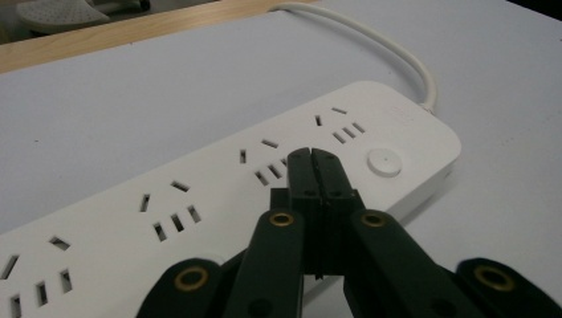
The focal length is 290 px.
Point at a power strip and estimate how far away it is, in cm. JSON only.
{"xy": [86, 259], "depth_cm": 9.2}
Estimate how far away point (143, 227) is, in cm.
10.0
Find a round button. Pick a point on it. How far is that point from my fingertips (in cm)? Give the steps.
Where the fingertips would meet: at (305, 178), depth ~ 11.4 cm
Round button: at (383, 159), depth ~ 12.3 cm
Forward = object depth - fingertip depth = 12.3 - 11.4 = 0.9 cm
Right of the fingertips ~ 3.4 cm
Down from the fingertips ~ -0.7 cm
Distance = sqrt(forward**2 + right**2 + down**2) = sqrt(0.9**2 + 3.4**2 + (-0.7)**2) = 3.6 cm
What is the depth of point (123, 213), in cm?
10.3
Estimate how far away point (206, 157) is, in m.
0.12
